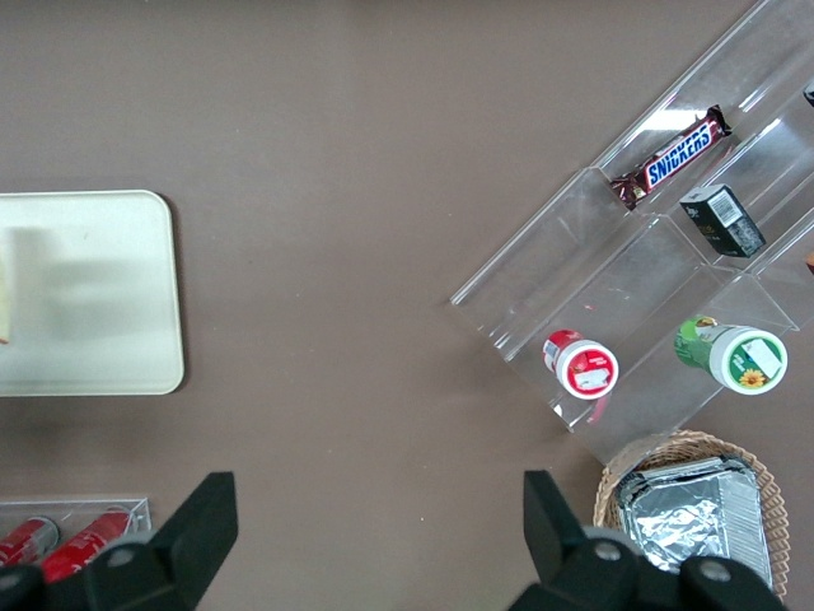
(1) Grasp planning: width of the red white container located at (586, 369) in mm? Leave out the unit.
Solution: 45
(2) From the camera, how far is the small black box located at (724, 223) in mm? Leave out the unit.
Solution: 467
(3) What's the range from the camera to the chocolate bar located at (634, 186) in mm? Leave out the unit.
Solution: 534
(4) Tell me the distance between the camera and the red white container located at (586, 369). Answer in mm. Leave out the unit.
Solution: 423
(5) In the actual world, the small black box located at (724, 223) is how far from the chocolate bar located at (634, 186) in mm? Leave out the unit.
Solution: 99
